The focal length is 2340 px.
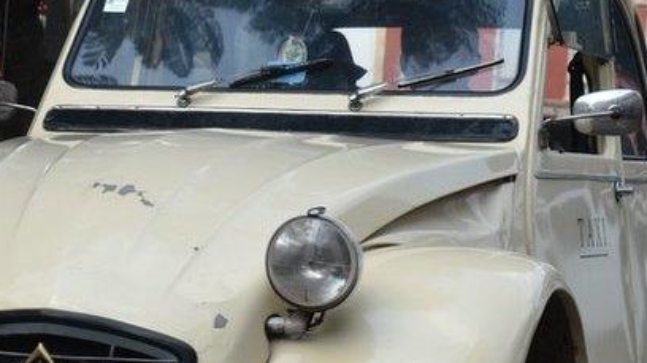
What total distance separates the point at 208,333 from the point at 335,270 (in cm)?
36

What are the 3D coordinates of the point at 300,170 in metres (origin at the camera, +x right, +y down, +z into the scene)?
(-0.06, -0.03, 6.51)

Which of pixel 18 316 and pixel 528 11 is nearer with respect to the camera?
pixel 18 316

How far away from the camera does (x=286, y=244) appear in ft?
19.2

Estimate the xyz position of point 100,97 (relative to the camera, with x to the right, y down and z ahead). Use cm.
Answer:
(-74, -28, 772)

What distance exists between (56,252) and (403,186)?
1.13 metres

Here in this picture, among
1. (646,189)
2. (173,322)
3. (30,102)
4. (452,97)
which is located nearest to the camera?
(173,322)

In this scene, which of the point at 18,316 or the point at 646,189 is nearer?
the point at 18,316

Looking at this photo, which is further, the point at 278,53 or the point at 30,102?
the point at 30,102

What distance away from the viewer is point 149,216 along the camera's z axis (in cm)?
613

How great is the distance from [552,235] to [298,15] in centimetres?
114

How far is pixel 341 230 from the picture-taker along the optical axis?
588 cm

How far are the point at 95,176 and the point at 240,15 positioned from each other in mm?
1564

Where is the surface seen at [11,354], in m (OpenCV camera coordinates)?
(-0.78, 0.43, 5.80)

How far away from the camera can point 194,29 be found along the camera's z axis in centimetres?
783

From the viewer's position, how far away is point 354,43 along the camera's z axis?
7686 millimetres

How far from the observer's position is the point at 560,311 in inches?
271

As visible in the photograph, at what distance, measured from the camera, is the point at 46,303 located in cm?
577

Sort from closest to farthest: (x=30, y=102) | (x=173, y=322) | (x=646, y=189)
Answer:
(x=173, y=322) < (x=646, y=189) < (x=30, y=102)

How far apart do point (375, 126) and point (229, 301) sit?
1675 millimetres

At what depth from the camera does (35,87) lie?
57.4 feet

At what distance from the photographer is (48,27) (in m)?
18.3

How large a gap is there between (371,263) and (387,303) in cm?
22
